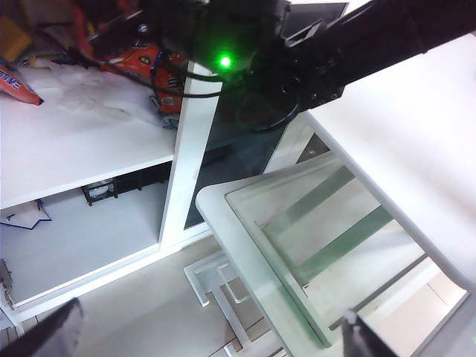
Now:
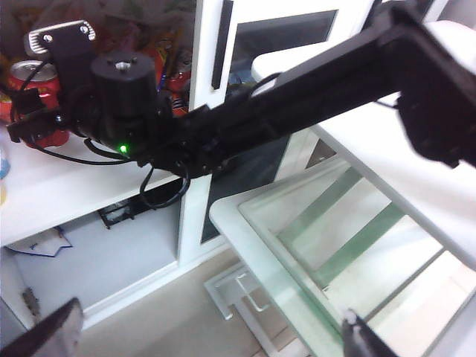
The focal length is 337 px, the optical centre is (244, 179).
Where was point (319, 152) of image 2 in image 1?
[312, 147]
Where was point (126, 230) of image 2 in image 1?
[108, 208]
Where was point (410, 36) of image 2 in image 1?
moved
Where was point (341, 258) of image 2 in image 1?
[324, 257]
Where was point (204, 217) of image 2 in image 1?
[190, 203]
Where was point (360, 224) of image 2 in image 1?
[346, 224]
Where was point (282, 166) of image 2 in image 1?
[273, 158]
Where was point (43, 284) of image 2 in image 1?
[18, 256]
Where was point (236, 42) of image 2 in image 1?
hidden
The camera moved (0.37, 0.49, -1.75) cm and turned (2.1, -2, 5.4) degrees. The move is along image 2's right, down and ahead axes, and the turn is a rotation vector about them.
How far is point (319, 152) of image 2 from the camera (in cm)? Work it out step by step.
Same point in image 1: (312, 147)
Lens distortion: small
Without the rotation = (312, 147) rotated by (-2.1, 2, -5.4) degrees = (321, 152)
Disparity in x = 321 - 319 = 2 px, too small to triangulate
Estimated depth ~ 107.5 cm
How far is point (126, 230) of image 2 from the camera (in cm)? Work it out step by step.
Same point in image 1: (108, 208)
Lens distortion: small
Without the rotation = (108, 208) rotated by (-2.1, 2, -5.4) degrees = (125, 232)
Disparity in y = 232 - 230 = 2 px, too small to triangulate
Estimated depth ~ 108.1 cm
